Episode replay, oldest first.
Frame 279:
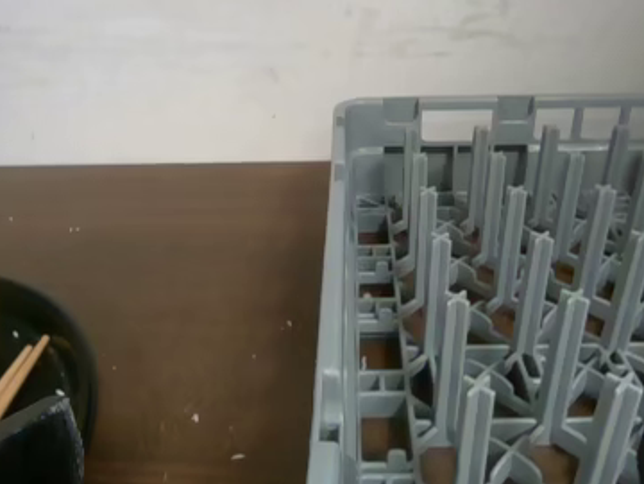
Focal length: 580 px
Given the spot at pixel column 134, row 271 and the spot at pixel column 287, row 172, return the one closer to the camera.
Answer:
The spot at pixel column 134, row 271
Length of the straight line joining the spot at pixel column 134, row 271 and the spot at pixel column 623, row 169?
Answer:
About 40.5 cm
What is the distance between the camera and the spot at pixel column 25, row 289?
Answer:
About 40.2 cm
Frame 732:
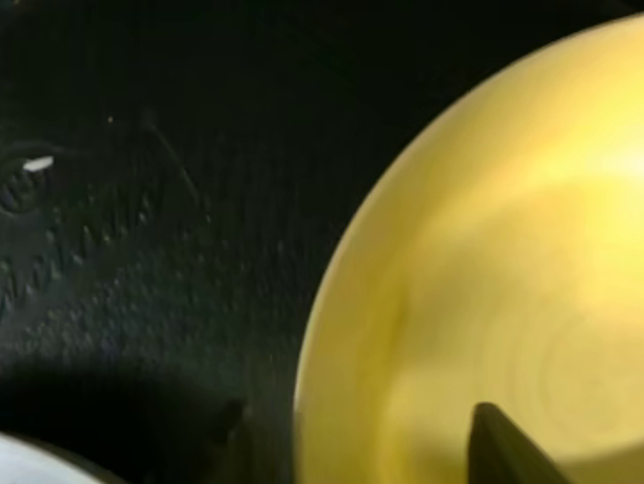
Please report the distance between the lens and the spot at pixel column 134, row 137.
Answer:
About 13.6 cm
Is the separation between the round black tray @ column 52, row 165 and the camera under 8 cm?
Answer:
No
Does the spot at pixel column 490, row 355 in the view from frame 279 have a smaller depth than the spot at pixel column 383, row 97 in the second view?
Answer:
No
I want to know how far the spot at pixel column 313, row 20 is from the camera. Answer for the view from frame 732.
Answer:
About 13.1 cm
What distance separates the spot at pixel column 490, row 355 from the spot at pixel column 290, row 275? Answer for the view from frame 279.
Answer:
About 16.7 cm
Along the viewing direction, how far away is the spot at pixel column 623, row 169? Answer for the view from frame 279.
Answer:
About 47.0 cm
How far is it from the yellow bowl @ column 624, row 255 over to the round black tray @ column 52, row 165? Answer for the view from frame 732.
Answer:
About 13.0 cm
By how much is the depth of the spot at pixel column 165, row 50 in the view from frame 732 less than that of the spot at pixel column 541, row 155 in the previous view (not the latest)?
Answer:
33.3 cm
